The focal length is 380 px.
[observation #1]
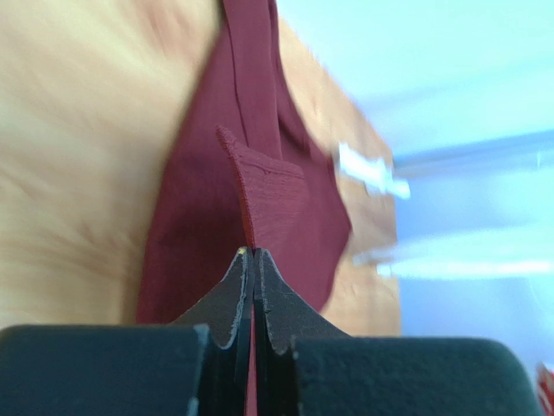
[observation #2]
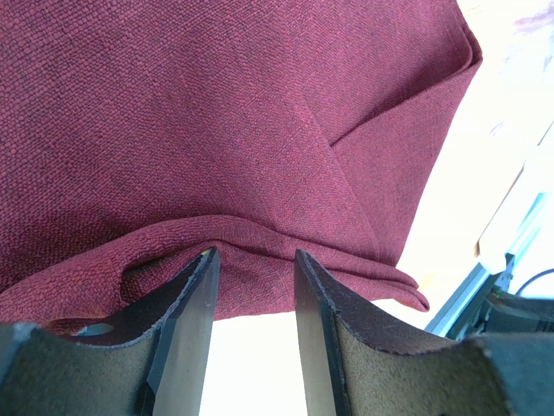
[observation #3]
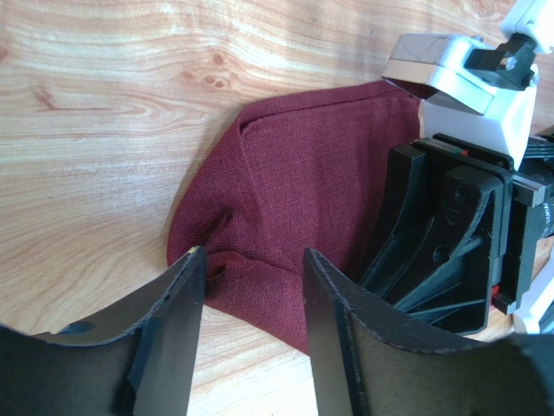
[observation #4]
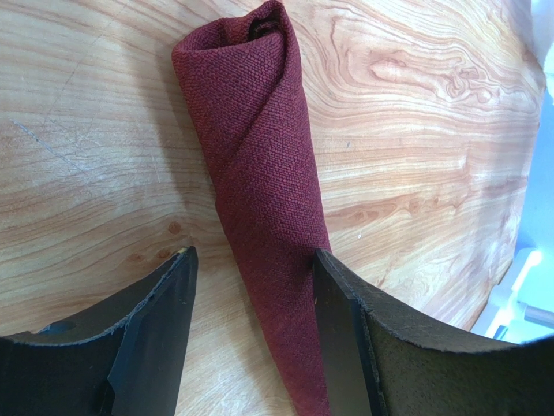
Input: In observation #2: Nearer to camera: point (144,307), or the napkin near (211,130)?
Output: Should be point (144,307).
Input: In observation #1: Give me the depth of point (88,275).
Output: Around 22.4 centimetres.
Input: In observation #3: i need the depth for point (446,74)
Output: Point (446,74) sits about 16.7 centimetres away.
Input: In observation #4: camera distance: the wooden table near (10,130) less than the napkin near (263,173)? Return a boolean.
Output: True
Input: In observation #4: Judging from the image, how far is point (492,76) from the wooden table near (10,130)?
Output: Close to 44.3 centimetres.
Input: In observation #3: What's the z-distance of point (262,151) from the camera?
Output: I'd say 19.6 centimetres.
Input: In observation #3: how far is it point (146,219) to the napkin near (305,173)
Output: Straight line: 9.7 centimetres.
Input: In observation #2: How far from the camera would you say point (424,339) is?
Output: The camera is 6.9 centimetres from point (424,339).
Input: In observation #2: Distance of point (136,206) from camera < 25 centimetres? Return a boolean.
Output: True
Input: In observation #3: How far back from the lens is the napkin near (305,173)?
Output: 21.9 centimetres or so.
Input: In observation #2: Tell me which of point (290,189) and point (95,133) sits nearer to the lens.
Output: Point (95,133) is nearer.
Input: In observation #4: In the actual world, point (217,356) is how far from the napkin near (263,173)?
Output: They're about 9.3 centimetres apart.
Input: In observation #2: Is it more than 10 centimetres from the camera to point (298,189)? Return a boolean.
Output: True
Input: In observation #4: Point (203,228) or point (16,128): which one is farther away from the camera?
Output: Probably point (203,228).
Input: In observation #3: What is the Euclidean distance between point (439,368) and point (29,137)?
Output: Close to 14.4 centimetres.
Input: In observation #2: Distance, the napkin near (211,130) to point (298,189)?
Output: Close to 5.6 centimetres.
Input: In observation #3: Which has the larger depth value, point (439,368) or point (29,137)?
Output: It's point (29,137).
